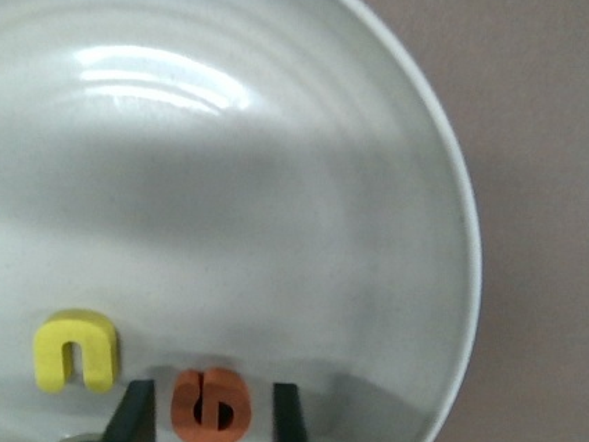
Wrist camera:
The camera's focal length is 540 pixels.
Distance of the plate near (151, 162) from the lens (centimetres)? 15.1
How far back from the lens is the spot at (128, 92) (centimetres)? 14.6
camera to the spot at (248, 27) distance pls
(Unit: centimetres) 14.2
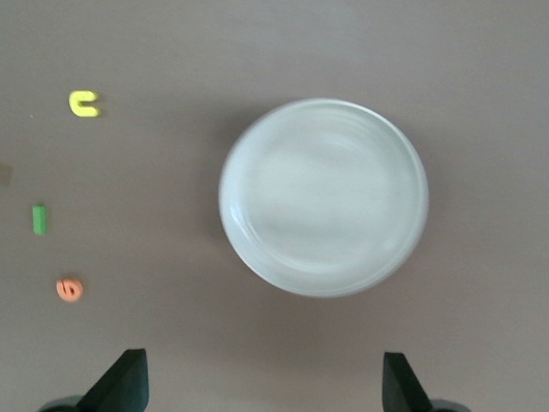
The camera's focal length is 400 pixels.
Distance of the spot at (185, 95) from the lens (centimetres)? 38.9
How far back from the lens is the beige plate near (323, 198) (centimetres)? 40.5
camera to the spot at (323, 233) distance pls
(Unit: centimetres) 41.5
